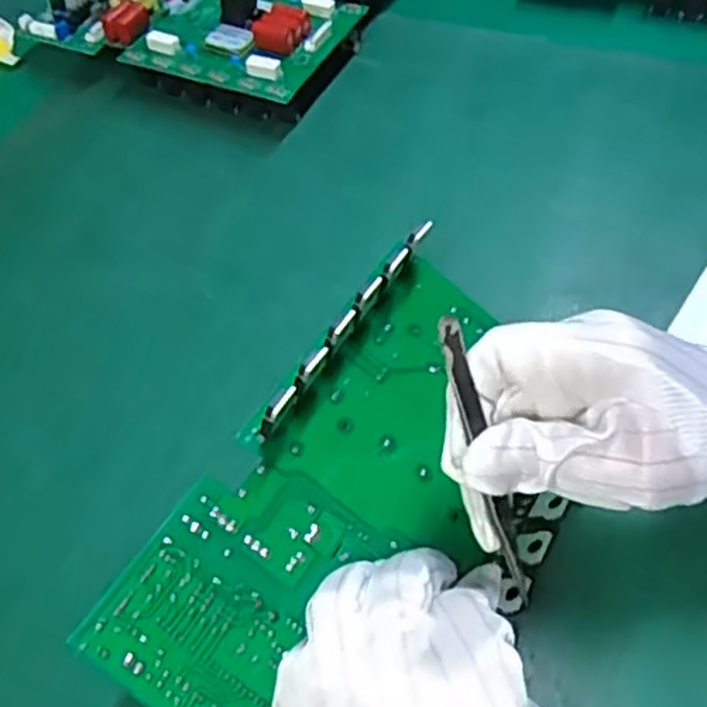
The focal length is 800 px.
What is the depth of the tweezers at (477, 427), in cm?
28.6
